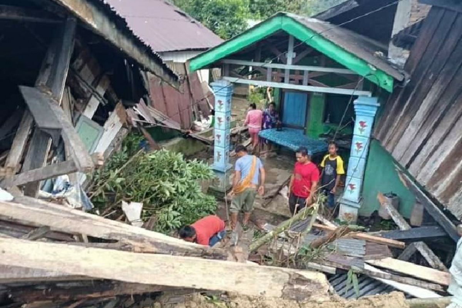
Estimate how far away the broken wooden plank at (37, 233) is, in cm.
222.1
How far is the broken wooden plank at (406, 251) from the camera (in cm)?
568.8
